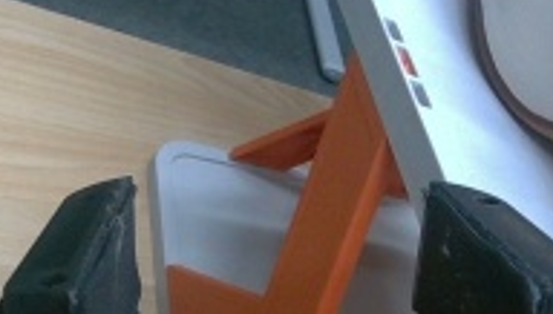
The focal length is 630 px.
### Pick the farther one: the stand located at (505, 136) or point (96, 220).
the stand located at (505, 136)

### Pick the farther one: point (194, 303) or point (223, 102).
point (223, 102)

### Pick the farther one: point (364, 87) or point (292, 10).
point (292, 10)

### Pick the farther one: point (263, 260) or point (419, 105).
point (263, 260)

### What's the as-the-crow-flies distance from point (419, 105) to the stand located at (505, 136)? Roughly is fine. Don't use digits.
thirty-nine millimetres

